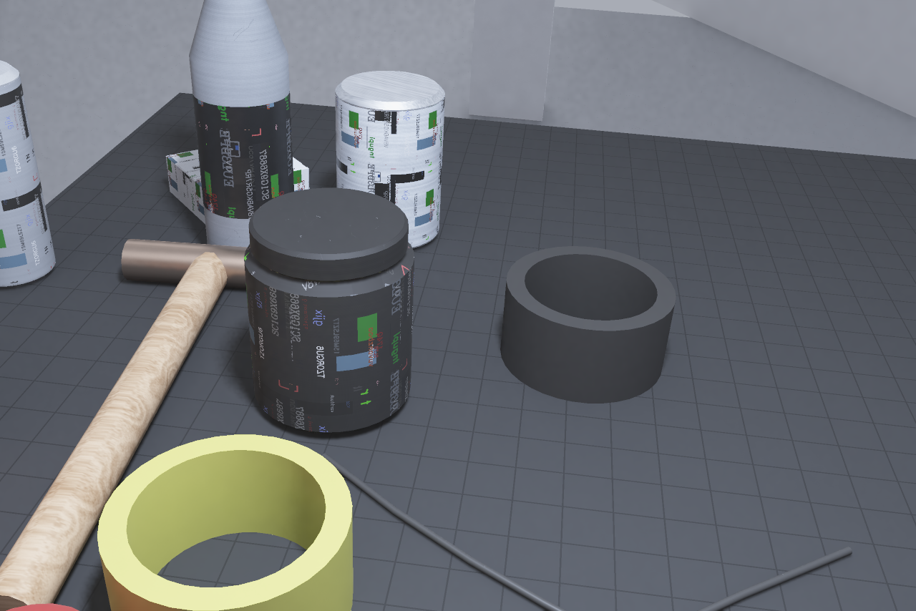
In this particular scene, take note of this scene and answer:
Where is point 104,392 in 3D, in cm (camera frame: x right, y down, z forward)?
(-19.1, 4.7, 50.9)

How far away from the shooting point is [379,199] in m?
0.49

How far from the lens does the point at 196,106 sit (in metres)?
0.58

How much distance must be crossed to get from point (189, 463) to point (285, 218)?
131 mm

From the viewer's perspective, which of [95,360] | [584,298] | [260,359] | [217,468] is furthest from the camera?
[584,298]

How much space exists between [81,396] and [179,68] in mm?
3387

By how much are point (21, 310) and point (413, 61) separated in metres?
3.43

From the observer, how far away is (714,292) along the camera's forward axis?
63.8 centimetres

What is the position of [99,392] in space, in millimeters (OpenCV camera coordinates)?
(-194, 47, 509)

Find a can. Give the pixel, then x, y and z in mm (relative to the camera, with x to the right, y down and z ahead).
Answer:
(393,144), at (-42, -106, 616)

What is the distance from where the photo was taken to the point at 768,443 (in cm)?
50.0

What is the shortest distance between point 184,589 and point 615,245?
0.44 metres

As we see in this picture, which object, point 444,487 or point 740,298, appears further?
point 740,298

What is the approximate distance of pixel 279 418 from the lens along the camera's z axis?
19.07 inches

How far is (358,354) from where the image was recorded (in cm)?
46.0

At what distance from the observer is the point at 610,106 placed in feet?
11.48

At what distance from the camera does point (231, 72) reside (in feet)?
1.83

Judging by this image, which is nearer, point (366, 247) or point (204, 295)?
point (366, 247)
